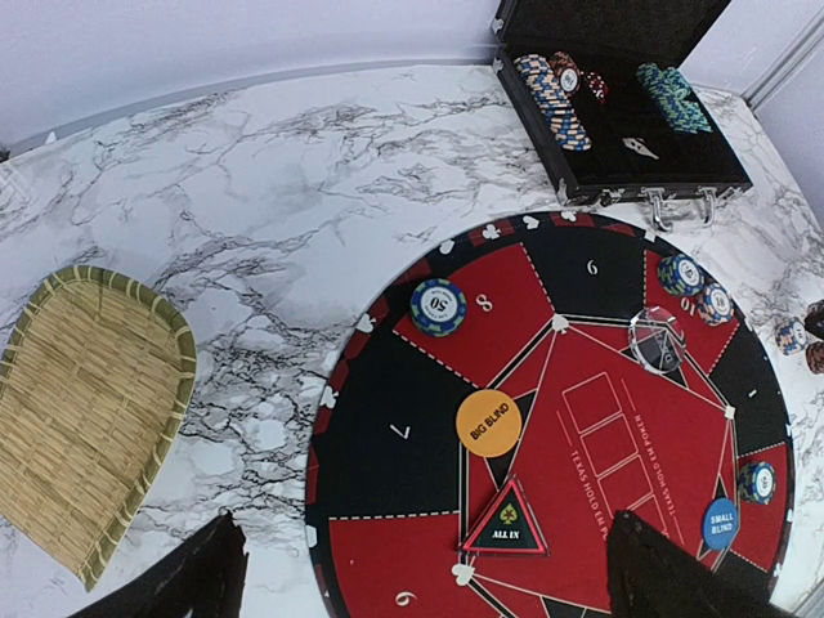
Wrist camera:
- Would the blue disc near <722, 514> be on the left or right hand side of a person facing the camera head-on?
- Left
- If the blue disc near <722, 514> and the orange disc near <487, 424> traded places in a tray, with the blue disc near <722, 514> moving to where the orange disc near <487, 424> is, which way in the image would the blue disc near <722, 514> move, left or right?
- Left
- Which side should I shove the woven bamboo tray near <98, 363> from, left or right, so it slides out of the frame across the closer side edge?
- Right
